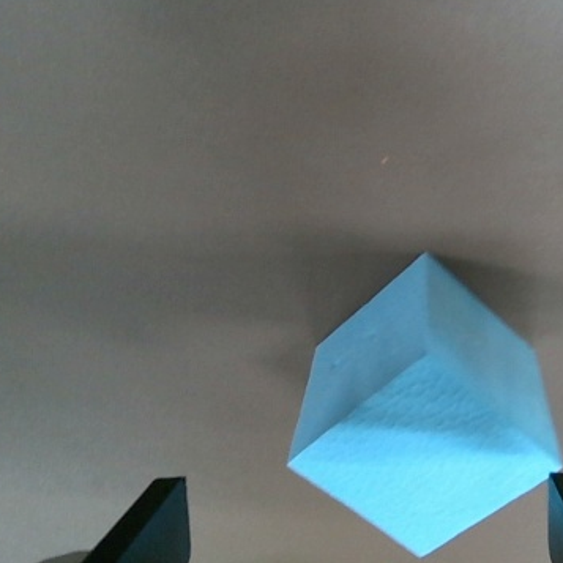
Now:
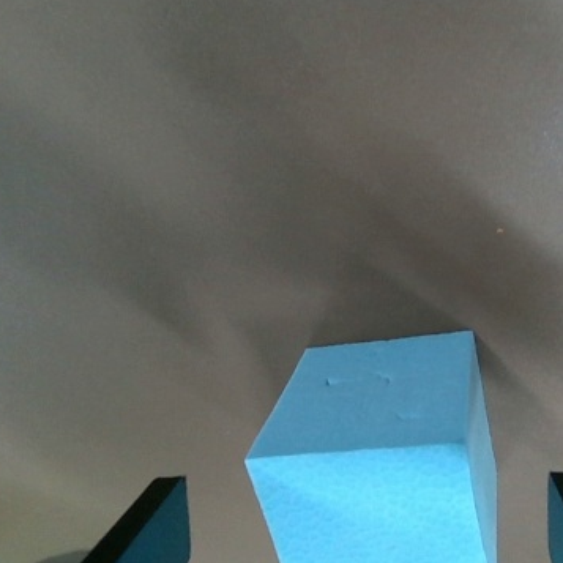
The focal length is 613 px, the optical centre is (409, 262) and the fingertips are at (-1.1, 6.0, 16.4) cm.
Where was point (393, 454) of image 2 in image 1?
[383, 394]
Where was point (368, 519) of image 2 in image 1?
[407, 454]
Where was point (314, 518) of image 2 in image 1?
[368, 476]
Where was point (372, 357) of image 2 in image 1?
[360, 323]
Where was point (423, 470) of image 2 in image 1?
[414, 394]
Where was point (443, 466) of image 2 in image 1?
[425, 380]
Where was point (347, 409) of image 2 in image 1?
[348, 378]
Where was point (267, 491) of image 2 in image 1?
[320, 476]
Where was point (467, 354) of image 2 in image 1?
[424, 274]
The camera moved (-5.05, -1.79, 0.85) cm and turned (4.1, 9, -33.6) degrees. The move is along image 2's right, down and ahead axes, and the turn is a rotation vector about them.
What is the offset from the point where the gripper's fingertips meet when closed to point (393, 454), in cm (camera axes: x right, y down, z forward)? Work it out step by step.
Match in image 1: (383, 394)
Lens distortion: small
With the camera's turn undone = (383, 394) rotated by (-4.1, -9, 33.6) degrees = (204, 376)
Parallax in x = 204 - 393 = -189 px
Pixels from centre = 204 - 409 = -205 px
Depth = (focal length × move right - pixels from centre × move ahead) / parallax = (613 × (-5.05) - (-205) × 0.85) / (-189) = (-3095.65 - (-174.25)) / (-189) = -2921.4 / (-189) = 15.5 cm
Right of the camera = (x - centre x) × depth / focal length = (393 - 409) × 15.5 / 613 = -0.4 cm
Down from the camera = (y - centre y) × depth / focal length = (454 - 262) × 15.5 / 613 = 4.9 cm
Offset = (right, down, depth) - fingertips = (-0.4, 4.9, 15.5) - (-1.1, 6.0, 16.4) = (0.7, -1.1, -0.9) cm
Between the fingers? maybe
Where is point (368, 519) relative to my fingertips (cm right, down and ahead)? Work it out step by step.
Match in image 1: (407, 454)
Lens distortion: small
With the camera's turn undone = (407, 454) rotated by (-4.1, -9, 33.6) degrees = (189, 443)
Parallax in x = 189 - 368 = -179 px
Pixels from centre = 189 - 409 = -220 px
Depth = (focal length × move right - pixels from centre × move ahead) / parallax = (613 × (-5.05) - (-220) × 0.85) / (-179) = (-3095.65 - (-187)) / (-179) = -2908.65 / (-179) = 16.2 cm
Right of the camera = (x - centre x) × depth / focal length = (368 - 409) × 16.2 / 613 = -1.1 cm
Down from the camera = (y - centre y) × depth / focal length = (519 - 262) × 16.2 / 613 = 6.8 cm
Offset = (right, down, depth) - fingertips = (-1.1, 6.8, 16.2) - (-1.1, 6.0, 16.4) = (0.0, 0.8, -0.2) cm
Between the fingers? yes
